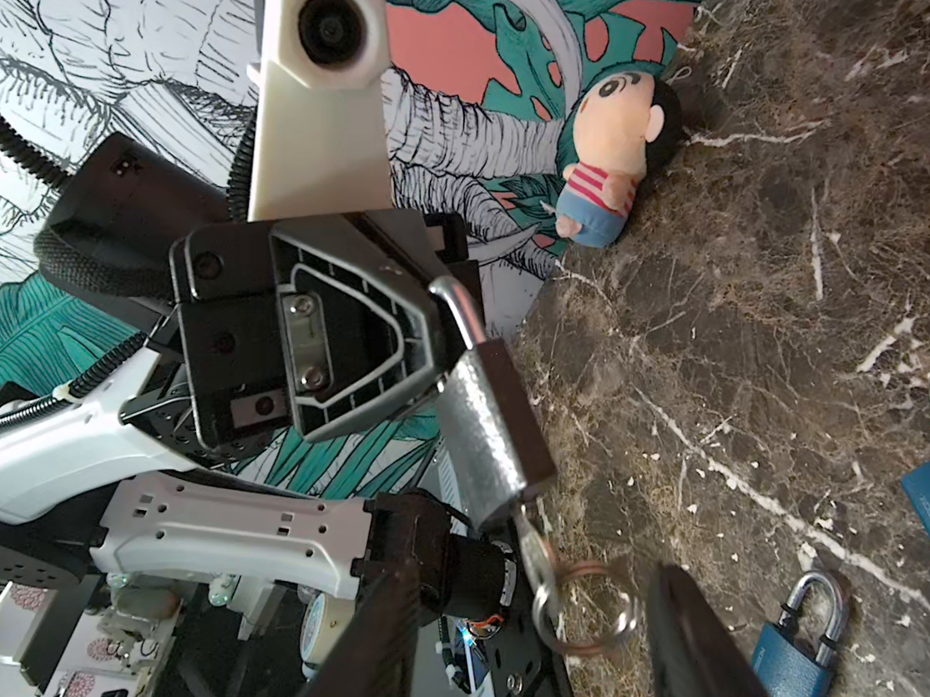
> Euclidean distance, fingertips → the padlock @ (797, 675) in centimetres?
26.5
